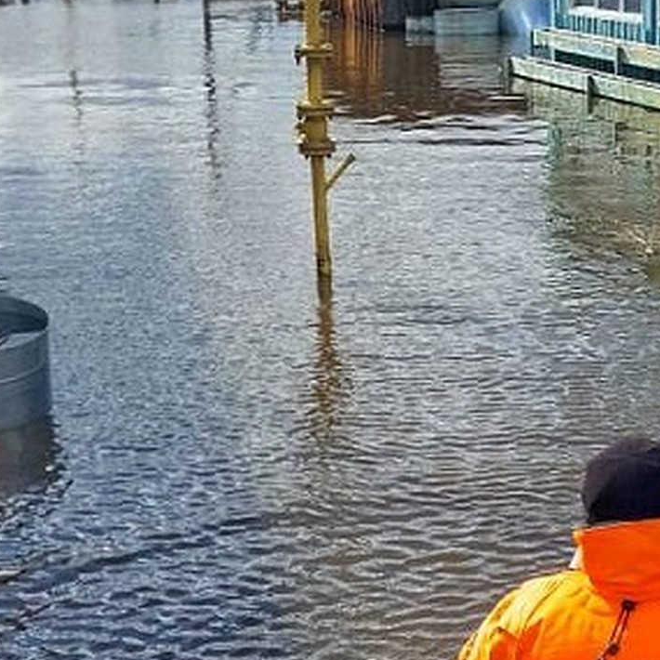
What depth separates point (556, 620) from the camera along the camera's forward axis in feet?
12.5

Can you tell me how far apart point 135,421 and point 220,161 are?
8.39 metres

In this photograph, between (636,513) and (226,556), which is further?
(226,556)

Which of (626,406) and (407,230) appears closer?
(626,406)

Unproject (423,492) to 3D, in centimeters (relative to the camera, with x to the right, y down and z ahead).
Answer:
(39, 68, 642)

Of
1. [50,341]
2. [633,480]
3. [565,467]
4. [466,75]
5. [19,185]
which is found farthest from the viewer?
[466,75]

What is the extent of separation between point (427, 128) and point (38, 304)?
8800mm

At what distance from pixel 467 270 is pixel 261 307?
1.57 metres

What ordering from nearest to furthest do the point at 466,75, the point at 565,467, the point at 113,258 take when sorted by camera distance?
the point at 565,467 → the point at 113,258 → the point at 466,75

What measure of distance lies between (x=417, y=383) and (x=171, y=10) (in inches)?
1429

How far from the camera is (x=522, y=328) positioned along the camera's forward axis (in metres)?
8.80

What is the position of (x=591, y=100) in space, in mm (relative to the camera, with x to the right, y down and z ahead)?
(3352, -2936, 19755)

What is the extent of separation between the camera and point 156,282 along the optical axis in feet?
33.8

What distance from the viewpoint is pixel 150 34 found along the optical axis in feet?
111

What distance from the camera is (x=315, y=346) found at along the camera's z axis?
8640mm

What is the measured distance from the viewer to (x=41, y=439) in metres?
7.25

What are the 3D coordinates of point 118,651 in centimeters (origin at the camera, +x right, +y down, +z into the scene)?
(-70, 106, 510)

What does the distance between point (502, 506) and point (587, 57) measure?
16348 millimetres

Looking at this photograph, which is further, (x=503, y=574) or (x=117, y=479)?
(x=117, y=479)

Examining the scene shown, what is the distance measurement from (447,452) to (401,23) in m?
28.3

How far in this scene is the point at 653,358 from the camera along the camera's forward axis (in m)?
8.11

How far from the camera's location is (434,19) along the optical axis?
107 ft

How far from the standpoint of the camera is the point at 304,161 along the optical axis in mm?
15358
